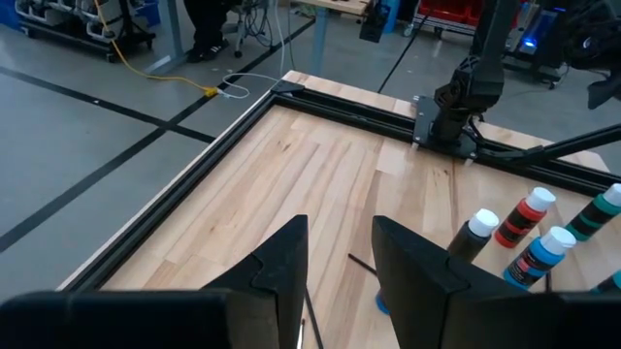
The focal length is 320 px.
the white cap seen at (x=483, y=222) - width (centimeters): 3
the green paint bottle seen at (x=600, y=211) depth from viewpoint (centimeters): 46
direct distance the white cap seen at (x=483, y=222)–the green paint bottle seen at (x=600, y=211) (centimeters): 25
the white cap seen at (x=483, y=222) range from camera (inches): 14
